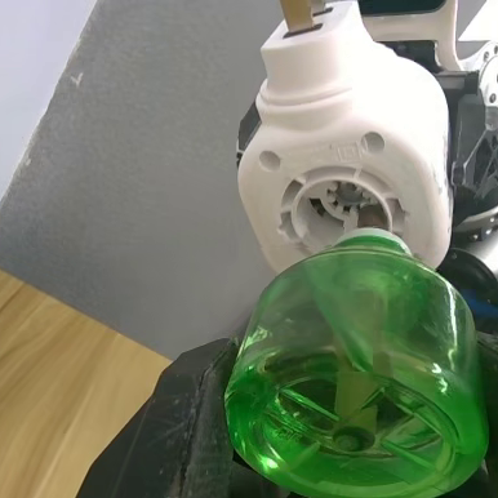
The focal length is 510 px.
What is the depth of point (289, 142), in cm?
11.4
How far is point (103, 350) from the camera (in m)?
0.523
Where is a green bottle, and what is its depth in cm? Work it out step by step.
Position in the image: (355, 400)
Endpoints: (227, 387), (476, 355)
Size in the image = sqrt((476 - 227)**2 + (387 - 355)**2) = 251 px
Real size ~ 4.2 cm
Depth = focal length * real size / size in the image = 510 * 4.2 / 251 = 8.5 cm
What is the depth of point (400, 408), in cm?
8.1
